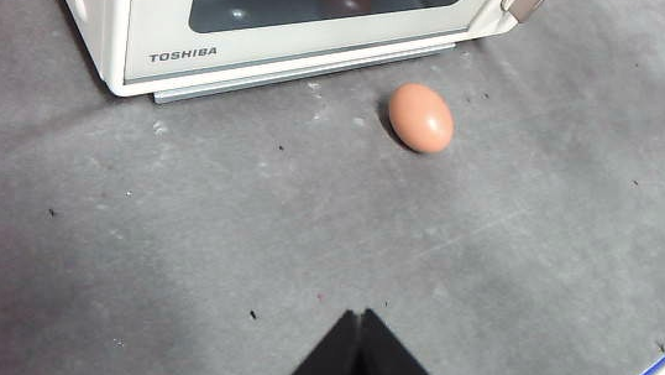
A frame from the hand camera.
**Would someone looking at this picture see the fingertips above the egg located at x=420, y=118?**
no

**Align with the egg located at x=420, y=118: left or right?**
right

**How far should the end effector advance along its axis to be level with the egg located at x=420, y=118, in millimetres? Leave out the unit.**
316

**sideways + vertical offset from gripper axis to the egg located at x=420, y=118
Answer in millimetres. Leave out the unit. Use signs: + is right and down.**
[45, 28]

